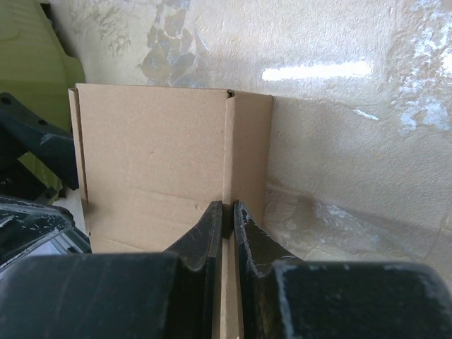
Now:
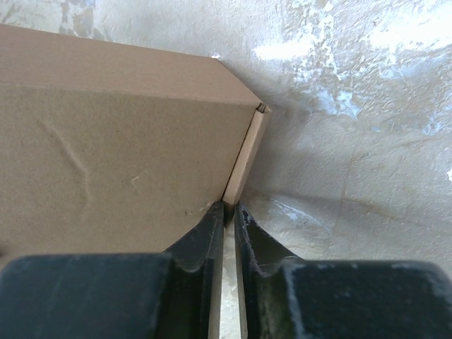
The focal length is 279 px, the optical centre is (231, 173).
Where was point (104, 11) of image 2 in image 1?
[197, 12]
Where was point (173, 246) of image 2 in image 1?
on the gripper
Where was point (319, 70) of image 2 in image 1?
[434, 82]
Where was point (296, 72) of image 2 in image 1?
[403, 82]
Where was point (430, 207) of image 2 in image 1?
out of view
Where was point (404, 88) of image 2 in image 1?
out of view
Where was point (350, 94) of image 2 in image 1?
out of view
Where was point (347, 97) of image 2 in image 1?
out of view
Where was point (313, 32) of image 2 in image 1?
[433, 39]
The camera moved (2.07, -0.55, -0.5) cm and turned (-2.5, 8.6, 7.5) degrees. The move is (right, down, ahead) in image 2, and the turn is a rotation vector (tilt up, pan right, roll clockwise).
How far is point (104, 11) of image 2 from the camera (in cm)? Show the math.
Same point in image 1: (197, 12)
Lens distortion: small
Without the rotation = (197, 12) rotated by (2.5, -8.6, -7.5) degrees = (129, -2)
Shift in x = 129 - 104 = 25 px
Pixels from centre = 129 - 231 = -102 px
Depth = (focal length * move right - pixels from centre * move ahead) / shift = (279 * 2.07 - (-102) * (-0.5)) / 25 = (577.53 - 51) / 25 = 526.53 / 25 = 21.1 cm
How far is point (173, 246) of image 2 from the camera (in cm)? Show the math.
Same point in image 1: it moves with the camera, so can't triangulate
Depth ≈ 8.8 cm
